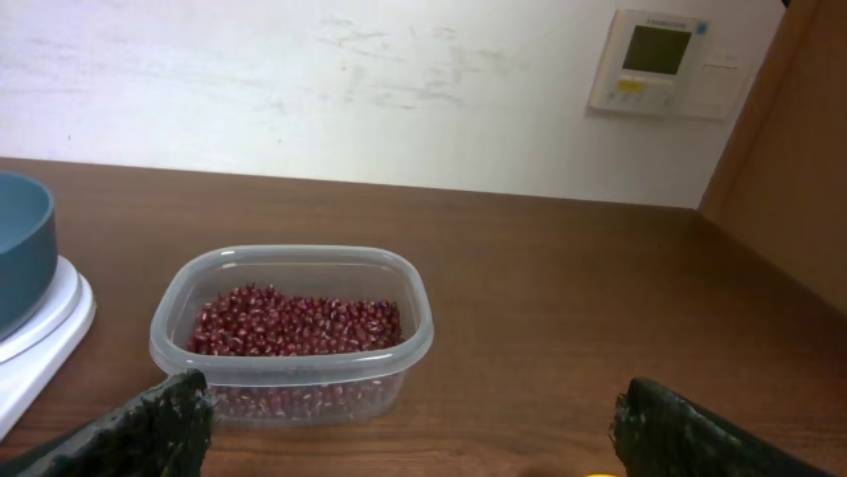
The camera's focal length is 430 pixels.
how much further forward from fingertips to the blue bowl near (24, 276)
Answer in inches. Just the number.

5.3

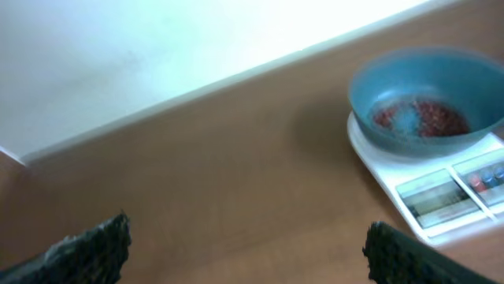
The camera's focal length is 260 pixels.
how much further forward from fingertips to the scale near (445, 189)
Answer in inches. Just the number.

6.9

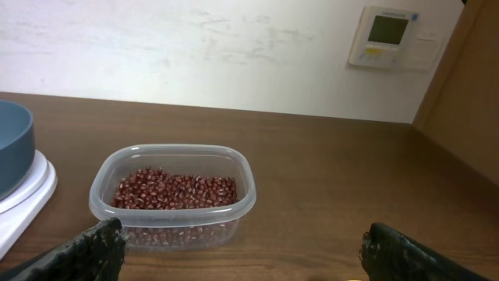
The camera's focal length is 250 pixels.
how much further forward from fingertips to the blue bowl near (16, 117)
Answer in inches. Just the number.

8.2

